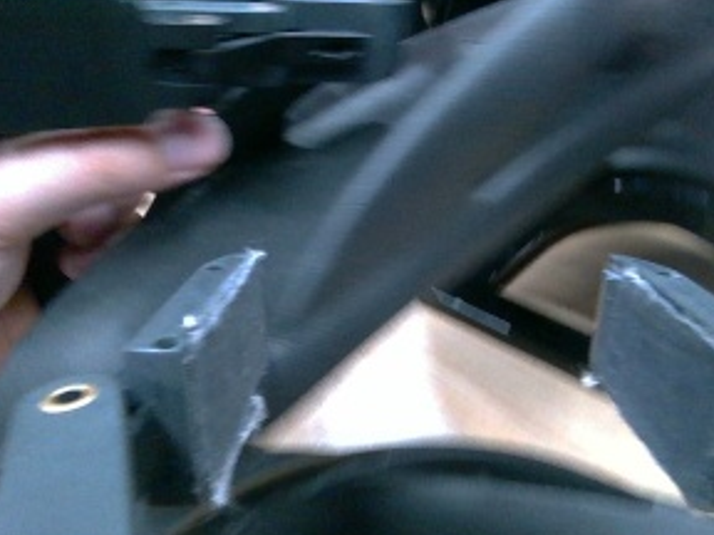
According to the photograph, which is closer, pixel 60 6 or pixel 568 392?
pixel 60 6

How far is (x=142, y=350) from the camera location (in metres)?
0.07

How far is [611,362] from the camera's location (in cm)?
9.5

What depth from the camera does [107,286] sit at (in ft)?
0.49

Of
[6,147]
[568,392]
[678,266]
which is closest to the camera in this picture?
[6,147]

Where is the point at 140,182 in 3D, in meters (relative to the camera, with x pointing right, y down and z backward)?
(-0.058, -0.023, -0.147)

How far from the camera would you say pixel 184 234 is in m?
0.16

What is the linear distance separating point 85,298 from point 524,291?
10.55 inches

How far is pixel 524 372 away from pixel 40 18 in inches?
10.11

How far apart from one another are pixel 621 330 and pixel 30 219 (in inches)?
5.55

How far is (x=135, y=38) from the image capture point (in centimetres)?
11.8

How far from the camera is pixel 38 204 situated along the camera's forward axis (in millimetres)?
140

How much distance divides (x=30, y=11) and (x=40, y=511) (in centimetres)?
10.3

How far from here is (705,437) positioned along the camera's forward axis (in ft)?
0.23

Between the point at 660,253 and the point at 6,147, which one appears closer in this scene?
the point at 6,147

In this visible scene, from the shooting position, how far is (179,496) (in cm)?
7.4

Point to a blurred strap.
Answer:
(457,159)

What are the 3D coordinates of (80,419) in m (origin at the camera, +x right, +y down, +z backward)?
(-0.031, 0.017, -0.062)
